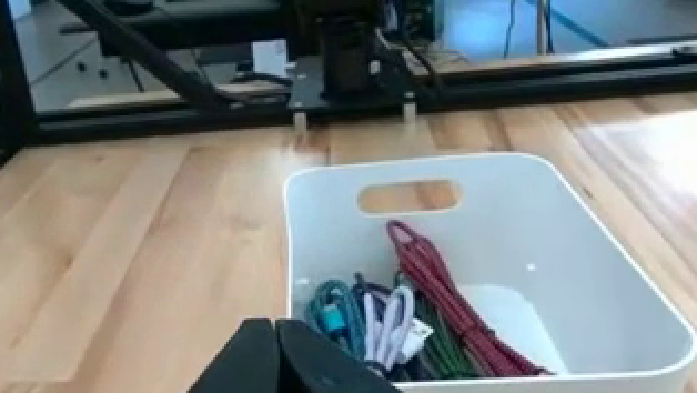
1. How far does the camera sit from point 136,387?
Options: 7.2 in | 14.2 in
14.2 in
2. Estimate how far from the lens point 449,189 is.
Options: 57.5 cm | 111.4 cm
57.5 cm
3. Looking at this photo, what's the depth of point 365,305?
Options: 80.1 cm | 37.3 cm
37.3 cm
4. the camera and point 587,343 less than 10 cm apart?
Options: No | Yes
No
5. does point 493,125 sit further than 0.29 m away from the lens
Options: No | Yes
Yes
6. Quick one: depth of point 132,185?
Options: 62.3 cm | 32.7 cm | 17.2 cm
62.3 cm
